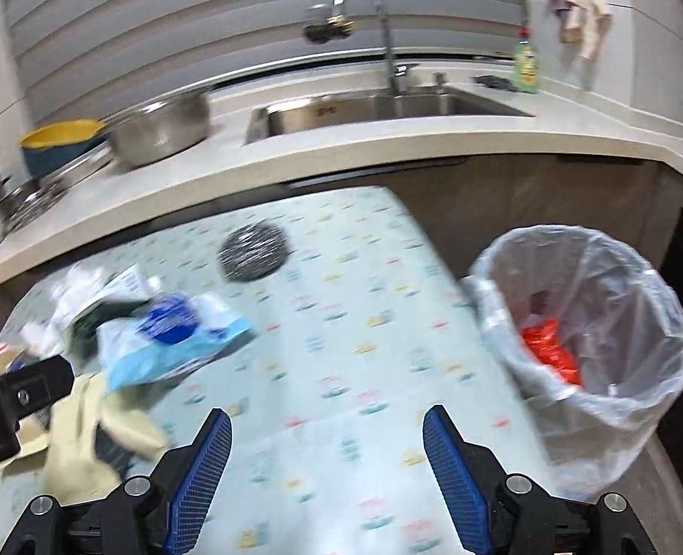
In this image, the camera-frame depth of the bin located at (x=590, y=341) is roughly 0.41 meters.
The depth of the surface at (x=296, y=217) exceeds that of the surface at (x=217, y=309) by 0.15 meters.
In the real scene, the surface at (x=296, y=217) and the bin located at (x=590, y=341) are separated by 0.44 meters, point to point.
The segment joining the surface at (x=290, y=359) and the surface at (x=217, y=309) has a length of 0.09 meters.
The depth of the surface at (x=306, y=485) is 0.19 meters.
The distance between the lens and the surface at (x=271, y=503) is 0.18 meters.
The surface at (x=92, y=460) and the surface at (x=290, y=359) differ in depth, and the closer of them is the surface at (x=92, y=460).
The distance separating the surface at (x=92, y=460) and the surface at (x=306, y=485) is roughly 0.15 meters.
